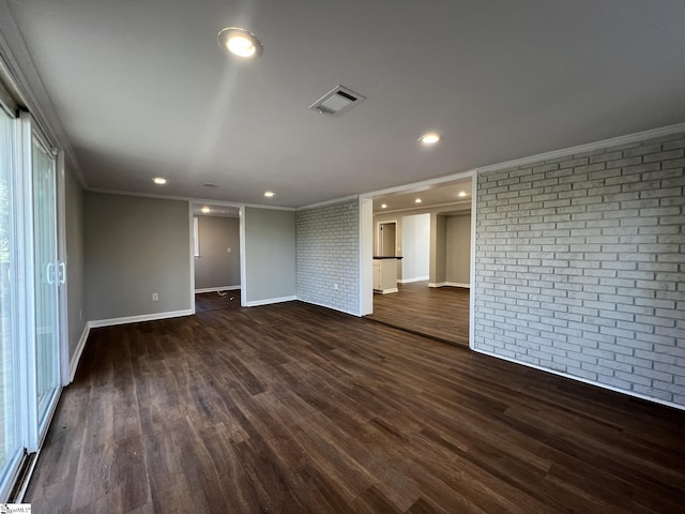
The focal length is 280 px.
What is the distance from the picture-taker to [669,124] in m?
2.22

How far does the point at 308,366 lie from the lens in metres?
3.14

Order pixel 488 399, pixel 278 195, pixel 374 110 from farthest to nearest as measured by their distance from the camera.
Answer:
pixel 278 195, pixel 488 399, pixel 374 110

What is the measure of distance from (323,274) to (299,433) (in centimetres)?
432

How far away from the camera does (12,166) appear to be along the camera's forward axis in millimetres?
1683

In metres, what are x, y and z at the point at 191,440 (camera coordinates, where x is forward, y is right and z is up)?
(1.95, -1.06, -1.28)

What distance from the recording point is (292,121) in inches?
85.7

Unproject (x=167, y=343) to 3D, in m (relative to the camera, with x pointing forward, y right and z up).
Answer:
(3.93, -2.46, -1.21)

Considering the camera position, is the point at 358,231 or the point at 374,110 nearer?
the point at 374,110

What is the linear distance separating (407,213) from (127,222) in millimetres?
7437

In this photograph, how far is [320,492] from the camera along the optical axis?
60.1 inches

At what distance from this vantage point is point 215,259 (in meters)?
8.25

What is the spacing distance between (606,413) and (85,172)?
20.2 feet

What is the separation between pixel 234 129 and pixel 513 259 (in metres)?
3.20

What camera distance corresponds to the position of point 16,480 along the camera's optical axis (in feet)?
5.12

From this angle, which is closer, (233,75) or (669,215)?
(233,75)

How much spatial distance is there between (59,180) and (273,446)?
3.08 m

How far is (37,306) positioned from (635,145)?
4.97m

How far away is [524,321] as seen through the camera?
3137mm

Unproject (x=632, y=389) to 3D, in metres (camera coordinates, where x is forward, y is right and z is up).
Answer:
(2.50, 2.59, -1.18)

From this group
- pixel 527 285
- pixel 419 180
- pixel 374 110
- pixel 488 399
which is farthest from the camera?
pixel 419 180

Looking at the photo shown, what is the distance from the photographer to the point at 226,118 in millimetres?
2121

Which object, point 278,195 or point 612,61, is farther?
point 278,195
